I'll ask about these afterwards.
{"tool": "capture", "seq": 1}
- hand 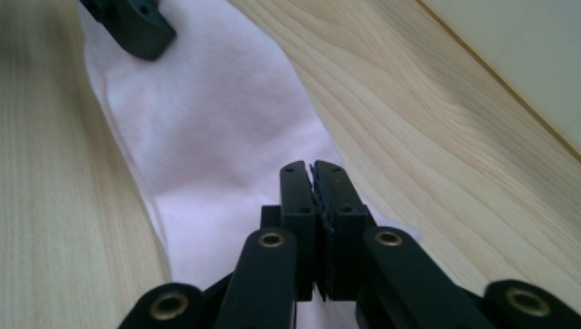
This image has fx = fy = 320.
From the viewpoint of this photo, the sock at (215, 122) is 113 millimeters away.
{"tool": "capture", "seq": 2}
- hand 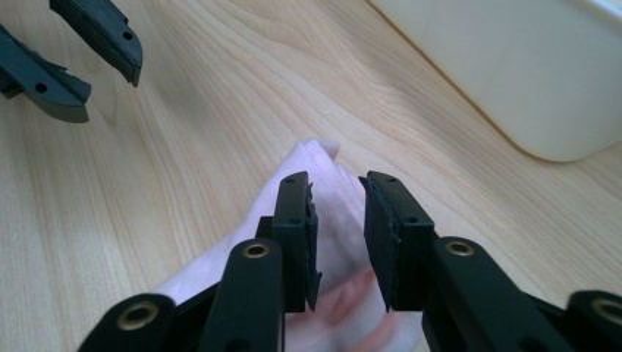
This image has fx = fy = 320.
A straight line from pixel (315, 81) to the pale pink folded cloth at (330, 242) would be 136 millimeters long.
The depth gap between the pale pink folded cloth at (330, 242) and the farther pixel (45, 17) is 136 millimeters.
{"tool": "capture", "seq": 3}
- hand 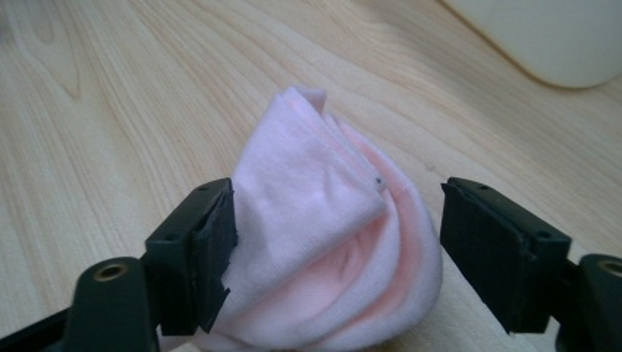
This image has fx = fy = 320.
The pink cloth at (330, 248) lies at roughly 81 millimeters from the camera.
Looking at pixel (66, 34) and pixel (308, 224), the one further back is pixel (66, 34).
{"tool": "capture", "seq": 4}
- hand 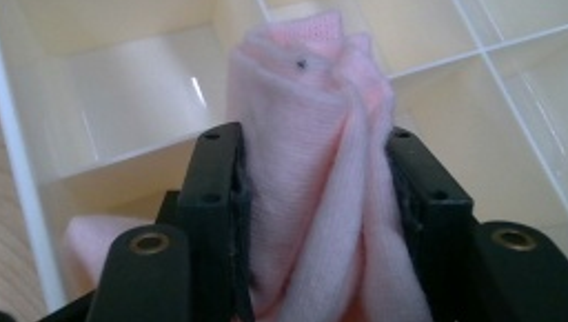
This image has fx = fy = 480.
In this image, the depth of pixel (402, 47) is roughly 189 millimeters.
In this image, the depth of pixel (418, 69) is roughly 149 millimeters.
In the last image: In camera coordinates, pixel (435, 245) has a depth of 75 millimeters.
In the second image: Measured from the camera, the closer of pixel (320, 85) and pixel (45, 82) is pixel (45, 82).
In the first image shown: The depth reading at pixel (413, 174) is 159 millimeters.
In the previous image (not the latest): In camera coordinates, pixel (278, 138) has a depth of 90 millimeters.
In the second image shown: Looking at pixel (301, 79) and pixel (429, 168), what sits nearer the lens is pixel (429, 168).
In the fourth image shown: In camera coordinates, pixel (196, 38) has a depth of 181 millimeters.
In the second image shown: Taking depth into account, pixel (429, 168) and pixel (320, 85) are 83 millimeters apart.
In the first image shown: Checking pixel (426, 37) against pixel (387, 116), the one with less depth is pixel (387, 116).
